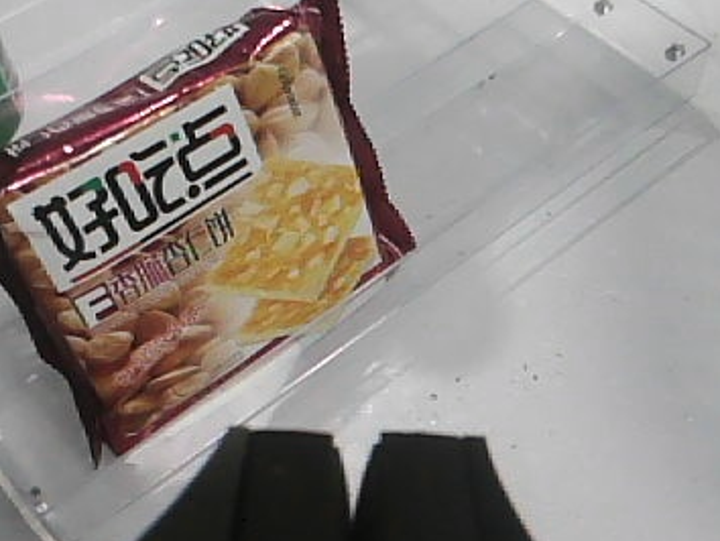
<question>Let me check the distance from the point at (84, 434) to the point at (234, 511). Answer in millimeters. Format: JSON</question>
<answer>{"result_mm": 308}</answer>
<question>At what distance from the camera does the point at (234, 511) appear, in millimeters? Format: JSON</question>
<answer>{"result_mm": 96}</answer>
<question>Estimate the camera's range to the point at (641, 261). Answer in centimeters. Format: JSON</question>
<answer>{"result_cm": 42.4}</answer>
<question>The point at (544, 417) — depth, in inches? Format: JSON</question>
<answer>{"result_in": 15.1}</answer>
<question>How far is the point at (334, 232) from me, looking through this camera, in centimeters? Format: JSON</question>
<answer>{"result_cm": 37.4}</answer>
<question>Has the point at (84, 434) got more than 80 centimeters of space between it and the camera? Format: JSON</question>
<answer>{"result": false}</answer>
